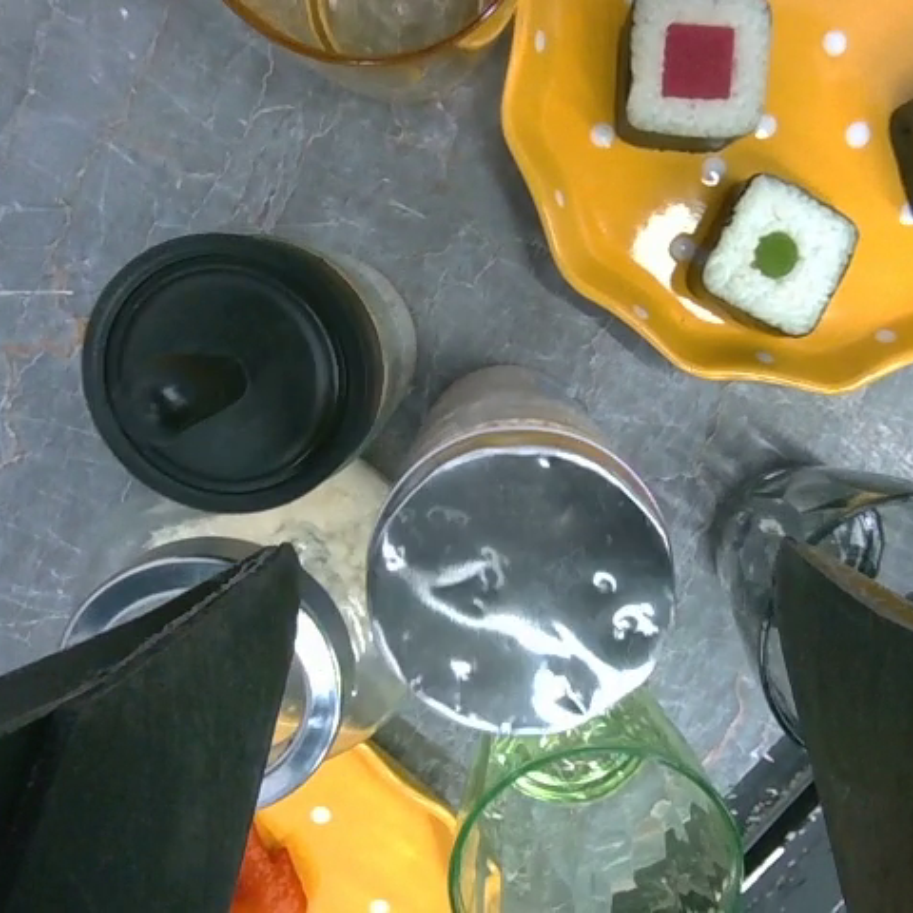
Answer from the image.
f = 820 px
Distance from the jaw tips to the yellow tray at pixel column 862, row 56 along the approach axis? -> about 7.5 in
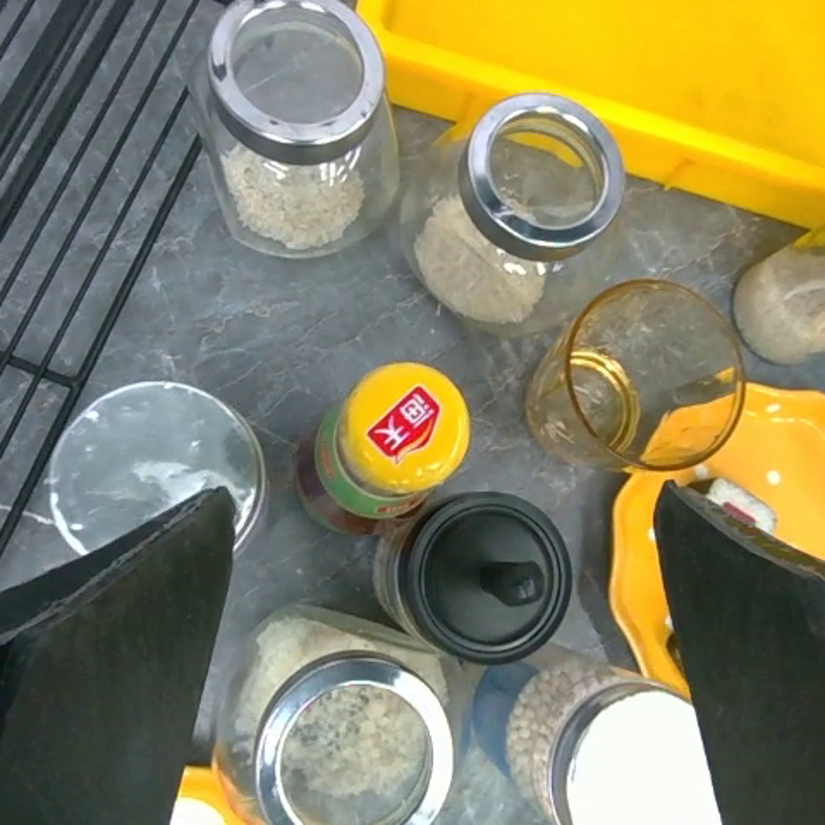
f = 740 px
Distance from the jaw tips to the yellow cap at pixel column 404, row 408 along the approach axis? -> about 1.5 in
